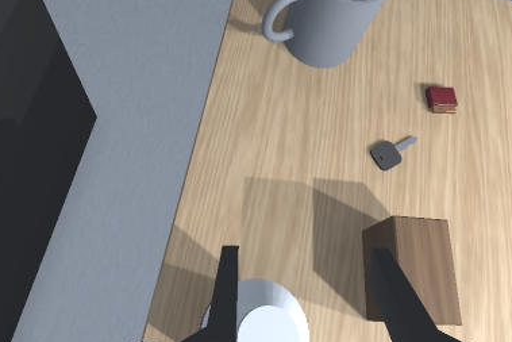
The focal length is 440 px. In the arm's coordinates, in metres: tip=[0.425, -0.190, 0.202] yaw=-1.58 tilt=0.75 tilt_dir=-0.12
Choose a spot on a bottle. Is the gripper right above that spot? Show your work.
Bottle: pixel (266, 339)
Where the gripper would land if lowered vertically: (254, 287)
Offset right in the picture: about 0.001 m
Offset up in the picture: about -0.025 m
Picture right, in the arm's axes = (cos(yaw), sin(yaw)) = (cos(-1.58), sin(-1.58)) = (-0.009, -1.000)
Picture up, in the arm's axes = (-sin(yaw), cos(yaw)) = (1.000, -0.009)
Move = offset right * picture right + offset up * picture up = 0.001 * (-0.009, -1.000) + (-0.025) * (1.000, -0.009) = (-0.025, -0.001) m
Goal = tip + move = (0.425, -0.190) + (-0.025, -0.001) = (0.400, -0.191) m
Length of the move = sqrt((-0.025)^2 + (-0.001)^2) = 0.025 m
Lined up (within 0.02 m)? 0.025 >= 0.02, so no
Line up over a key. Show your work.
Key: pixel (389, 153)
Where the gripper would land if lowered vertically: (254, 287)
Offset right in the picture: about 0.142 m
Offset up in the picture: about 0.127 m
Picture right, in the arm's axes = (cos(yaw), sin(yaw)) = (cos(-1.58), sin(-1.58)) = (-0.009, -1.000)
Picture up, in the arm's axes = (-sin(yaw), cos(yaw)) = (1.000, -0.009)
Move = offset right * picture right + offset up * picture up = 0.142 * (-0.009, -1.000) + 0.127 * (1.000, -0.009) = (0.126, -0.143) m
Goal = tip + move = (0.425, -0.190) + (0.126, -0.143) = (0.551, -0.333) m
Length of the move = sqrt(0.126^2 + (-0.143)^2) = 0.191 m
Lined up to begin with (within 0.02 m)? 0.191 >= 0.02, so no
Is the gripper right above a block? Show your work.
Block: pixel (419, 262)
Where the gripper would land if lowered vertically: (254, 287)
Offset right in the picture: about 0.124 m
Offset up in the picture: about 0.022 m
Picture right, in the arm's axes = (cos(yaw), sin(yaw)) = (cos(-1.58), sin(-1.58)) = (-0.009, -1.000)
Picture up, in the arm's axes = (-sin(yaw), cos(yaw)) = (1.000, -0.009)
Move = offset right * picture right + offset up * picture up = 0.124 * (-0.009, -1.000) + 0.022 * (1.000, -0.009) = (0.021, -0.124) m
Goal = tip + move = (0.425, -0.190) + (0.021, -0.124) = (0.446, -0.314) m
Length of the move = sqrt(0.021^2 + (-0.124)^2) = 0.126 m
Lined up (within 0.02 m)? 0.126 >= 0.02, so no
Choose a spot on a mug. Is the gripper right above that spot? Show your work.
Mug: pixel (323, 14)
Where the gripper would land if lowered vertically: (254, 287)
Offset right in the picture: about 0.062 m
Offset up in the picture: about 0.223 m
Picture right, in the arm's axes = (cos(yaw), sin(yaw)) = (cos(-1.58), sin(-1.58)) = (-0.009, -1.000)
Picture up, in the arm's axes = (-sin(yaw), cos(yaw)) = (1.000, -0.009)
Move = offset right * picture right + offset up * picture up = 0.062 * (-0.009, -1.000) + 0.223 * (1.000, -0.009) = (0.222, -0.064) m
Goal = tip + move = (0.425, -0.190) + (0.222, -0.064) = (0.647, -0.254) m
Length of the move = sqrt(0.222^2 + (-0.064)^2) = 0.231 m
Lined up (within 0.02 m)? 0.231 >= 0.02, so no
